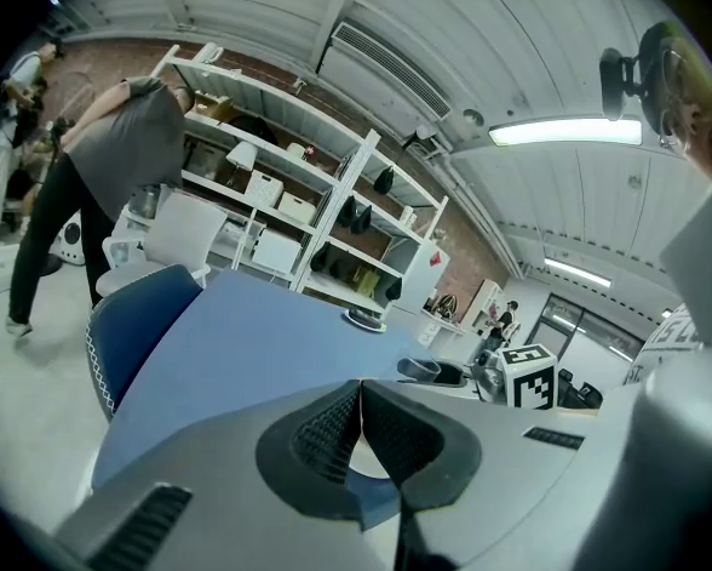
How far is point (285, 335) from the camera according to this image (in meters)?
0.36

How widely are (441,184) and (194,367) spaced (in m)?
3.08

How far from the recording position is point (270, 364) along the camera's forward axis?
26.5 cm

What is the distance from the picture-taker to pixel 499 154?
5.096 feet

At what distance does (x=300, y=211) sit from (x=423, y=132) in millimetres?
1439

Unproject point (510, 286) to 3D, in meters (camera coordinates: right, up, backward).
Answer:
(4.029, -0.006, -3.951)

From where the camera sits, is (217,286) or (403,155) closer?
(217,286)

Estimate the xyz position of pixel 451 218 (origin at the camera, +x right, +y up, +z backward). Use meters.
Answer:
(1.518, 1.076, -2.658)

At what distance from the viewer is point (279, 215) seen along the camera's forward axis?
48.96 inches

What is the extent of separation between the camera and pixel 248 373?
223 mm

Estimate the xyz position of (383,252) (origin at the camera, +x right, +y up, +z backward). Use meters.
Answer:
(0.356, 0.430, -2.363)

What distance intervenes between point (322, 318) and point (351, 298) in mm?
1184

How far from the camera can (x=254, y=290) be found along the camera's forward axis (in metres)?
0.47

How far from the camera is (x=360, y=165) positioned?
1325mm

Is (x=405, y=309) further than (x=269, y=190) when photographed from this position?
Yes

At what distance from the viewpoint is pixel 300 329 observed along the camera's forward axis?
0.41m

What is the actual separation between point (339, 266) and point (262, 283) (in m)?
0.98

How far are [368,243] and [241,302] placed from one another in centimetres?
200.2

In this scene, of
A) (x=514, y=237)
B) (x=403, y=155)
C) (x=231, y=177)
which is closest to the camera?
(x=231, y=177)

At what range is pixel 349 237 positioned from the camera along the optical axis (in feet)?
7.04

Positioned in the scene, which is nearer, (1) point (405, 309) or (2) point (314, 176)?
(2) point (314, 176)

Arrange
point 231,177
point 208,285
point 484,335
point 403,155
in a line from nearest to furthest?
point 208,285 < point 231,177 < point 403,155 < point 484,335

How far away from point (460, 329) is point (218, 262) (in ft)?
11.02
